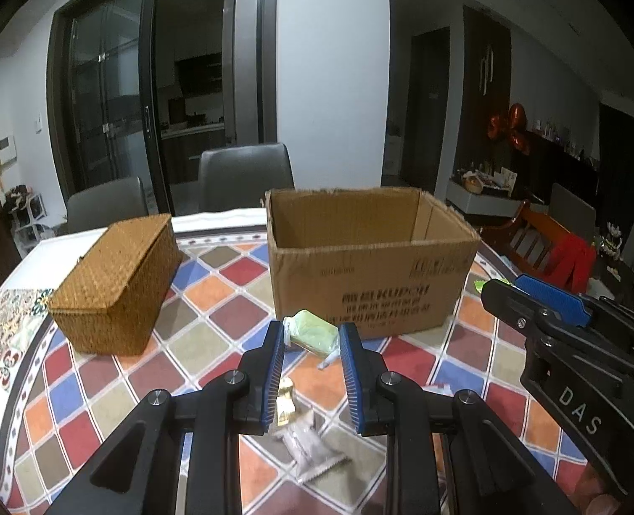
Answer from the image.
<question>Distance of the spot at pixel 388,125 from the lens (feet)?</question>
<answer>10.7ft</answer>
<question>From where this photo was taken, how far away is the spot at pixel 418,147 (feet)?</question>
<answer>9.7ft</answer>
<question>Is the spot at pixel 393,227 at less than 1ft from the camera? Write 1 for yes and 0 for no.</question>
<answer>0</answer>
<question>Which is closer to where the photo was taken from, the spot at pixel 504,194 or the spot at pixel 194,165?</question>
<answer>the spot at pixel 504,194</answer>
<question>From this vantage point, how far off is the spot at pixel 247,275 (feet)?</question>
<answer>1.4ft</answer>
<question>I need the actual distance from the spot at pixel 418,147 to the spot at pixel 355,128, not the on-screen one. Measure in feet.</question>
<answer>7.0ft</answer>
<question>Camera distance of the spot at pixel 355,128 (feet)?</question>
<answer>4.2ft</answer>
